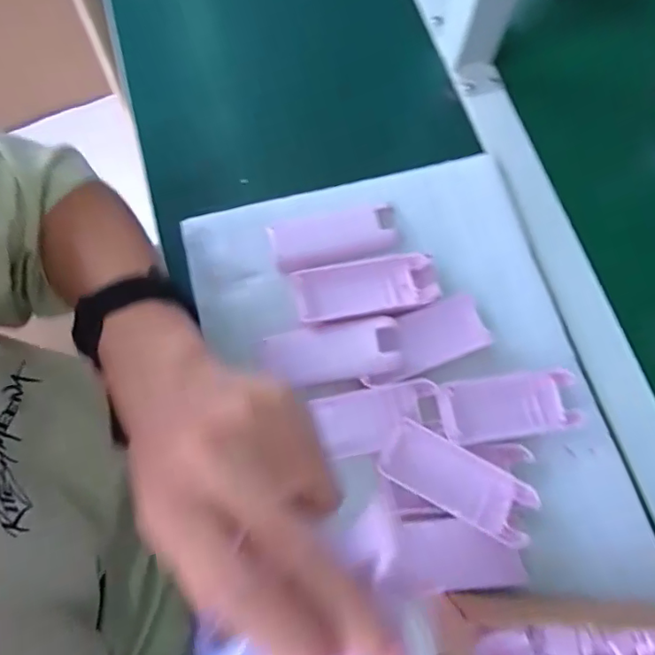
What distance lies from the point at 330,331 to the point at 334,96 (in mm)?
389

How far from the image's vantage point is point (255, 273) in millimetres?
432

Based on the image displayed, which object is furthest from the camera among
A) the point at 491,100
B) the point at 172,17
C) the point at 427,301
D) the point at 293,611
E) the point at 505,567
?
the point at 172,17

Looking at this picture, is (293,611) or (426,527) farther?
(426,527)

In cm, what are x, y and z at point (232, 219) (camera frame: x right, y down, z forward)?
(-8.0, -9.0, 45.0)

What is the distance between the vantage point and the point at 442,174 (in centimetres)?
46.1

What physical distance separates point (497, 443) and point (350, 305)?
0.14m

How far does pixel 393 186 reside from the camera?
44.9 cm

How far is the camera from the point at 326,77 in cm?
64.8

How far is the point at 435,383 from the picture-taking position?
1.277ft

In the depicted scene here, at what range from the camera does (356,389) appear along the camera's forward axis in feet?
1.29

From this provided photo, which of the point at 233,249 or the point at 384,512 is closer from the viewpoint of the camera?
the point at 384,512

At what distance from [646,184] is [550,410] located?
56.2 centimetres

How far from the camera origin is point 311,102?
670 mm

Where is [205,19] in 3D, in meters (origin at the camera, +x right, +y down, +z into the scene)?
(-0.141, -0.357, 0.618)

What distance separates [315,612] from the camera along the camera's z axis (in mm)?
156

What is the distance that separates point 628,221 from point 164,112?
0.69m

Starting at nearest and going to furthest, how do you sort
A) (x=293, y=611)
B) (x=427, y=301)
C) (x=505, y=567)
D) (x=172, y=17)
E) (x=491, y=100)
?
(x=293, y=611)
(x=505, y=567)
(x=427, y=301)
(x=491, y=100)
(x=172, y=17)

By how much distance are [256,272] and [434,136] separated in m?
0.38

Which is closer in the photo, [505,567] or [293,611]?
[293,611]

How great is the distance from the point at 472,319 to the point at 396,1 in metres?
0.41

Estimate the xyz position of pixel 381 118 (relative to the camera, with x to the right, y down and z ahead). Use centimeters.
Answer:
(6.8, -26.4, 67.6)

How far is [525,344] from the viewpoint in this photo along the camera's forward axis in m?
0.41
